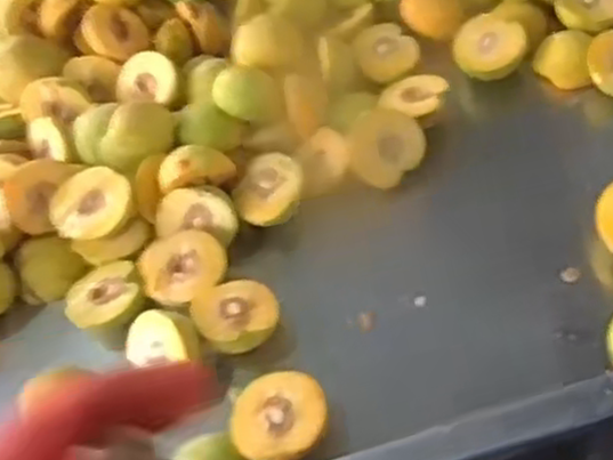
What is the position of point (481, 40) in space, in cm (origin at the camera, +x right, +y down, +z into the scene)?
(15.5, -16.8, 71.4)

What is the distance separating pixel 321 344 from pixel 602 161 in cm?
28.6

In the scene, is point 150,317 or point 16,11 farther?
point 16,11

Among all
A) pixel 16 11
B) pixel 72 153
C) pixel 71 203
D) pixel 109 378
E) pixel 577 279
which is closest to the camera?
pixel 109 378

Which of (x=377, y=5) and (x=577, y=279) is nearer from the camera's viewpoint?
(x=577, y=279)

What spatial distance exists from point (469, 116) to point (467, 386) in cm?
28.4

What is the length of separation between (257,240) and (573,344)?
0.281 metres

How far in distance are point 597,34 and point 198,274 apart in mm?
398

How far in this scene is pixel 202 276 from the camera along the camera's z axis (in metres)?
0.641

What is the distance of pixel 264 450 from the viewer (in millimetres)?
542

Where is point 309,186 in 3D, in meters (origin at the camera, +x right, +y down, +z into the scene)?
(0.006, -0.036, 0.687)

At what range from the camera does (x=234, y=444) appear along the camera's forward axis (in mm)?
547

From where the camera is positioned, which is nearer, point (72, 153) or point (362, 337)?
point (362, 337)

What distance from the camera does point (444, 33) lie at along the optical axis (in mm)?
760

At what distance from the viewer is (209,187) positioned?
67.7 cm

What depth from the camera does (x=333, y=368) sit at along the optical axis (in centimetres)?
59.6

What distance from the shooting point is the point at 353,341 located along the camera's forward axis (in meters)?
0.607

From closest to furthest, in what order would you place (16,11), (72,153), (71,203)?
(71,203) < (72,153) < (16,11)

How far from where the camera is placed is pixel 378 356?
0.595m

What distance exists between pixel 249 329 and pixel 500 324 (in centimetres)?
17.8

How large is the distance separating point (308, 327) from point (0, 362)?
0.254m

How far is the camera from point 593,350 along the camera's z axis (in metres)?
0.562

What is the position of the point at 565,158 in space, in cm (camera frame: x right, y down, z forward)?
(22.8, -6.4, 70.0)
